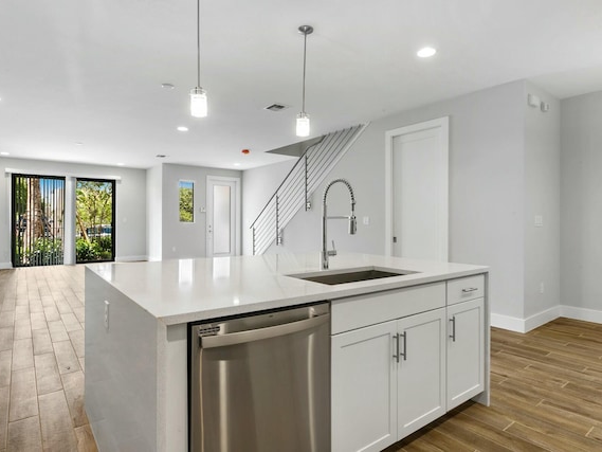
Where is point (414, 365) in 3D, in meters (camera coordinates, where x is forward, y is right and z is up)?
(1.81, 0.55, -0.68)

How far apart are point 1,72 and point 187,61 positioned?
1.88 meters

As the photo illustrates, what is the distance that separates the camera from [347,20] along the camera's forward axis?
268 centimetres

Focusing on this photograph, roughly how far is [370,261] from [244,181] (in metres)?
8.06

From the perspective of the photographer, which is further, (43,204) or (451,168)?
(43,204)

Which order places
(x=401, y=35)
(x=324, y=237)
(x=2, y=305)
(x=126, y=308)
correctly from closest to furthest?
(x=126, y=308) < (x=324, y=237) < (x=401, y=35) < (x=2, y=305)

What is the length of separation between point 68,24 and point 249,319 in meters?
2.78

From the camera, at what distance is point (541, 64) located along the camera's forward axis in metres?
3.48

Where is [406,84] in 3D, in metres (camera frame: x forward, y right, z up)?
(3.96, 1.12, 1.51)

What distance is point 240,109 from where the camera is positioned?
15.8 feet

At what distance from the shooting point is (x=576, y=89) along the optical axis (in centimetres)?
420

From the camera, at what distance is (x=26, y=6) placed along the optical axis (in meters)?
2.43

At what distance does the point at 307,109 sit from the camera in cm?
483

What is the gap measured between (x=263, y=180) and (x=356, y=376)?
8.08 meters

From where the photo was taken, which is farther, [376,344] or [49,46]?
[49,46]

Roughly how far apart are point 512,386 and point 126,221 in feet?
31.6

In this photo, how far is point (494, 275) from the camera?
4.04m

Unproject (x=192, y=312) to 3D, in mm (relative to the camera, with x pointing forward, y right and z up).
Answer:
(1098, -329, -262)

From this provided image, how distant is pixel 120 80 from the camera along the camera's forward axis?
3747mm

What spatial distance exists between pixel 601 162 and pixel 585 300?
1569 mm

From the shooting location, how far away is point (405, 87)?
4053 millimetres

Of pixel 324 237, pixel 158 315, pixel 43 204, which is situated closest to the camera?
pixel 158 315
